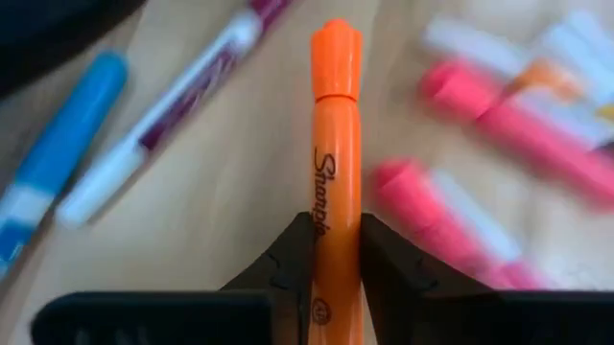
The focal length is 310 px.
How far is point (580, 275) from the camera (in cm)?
15.2
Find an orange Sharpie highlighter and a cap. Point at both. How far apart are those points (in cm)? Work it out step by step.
Orange Sharpie highlighter: at (335, 164), depth ≈ 9.7 cm
Cap: at (335, 57), depth ≈ 10.1 cm
Gap in the image plane ≈ 3.5 cm
Depth gap = 10.1 − 9.7 = 0.4 cm
Straight-line distance = √(gap in the image plane² + depth gap²) = √(3.5² + 0.4²) = 3.5 cm
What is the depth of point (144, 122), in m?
0.100
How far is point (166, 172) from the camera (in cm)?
10.7
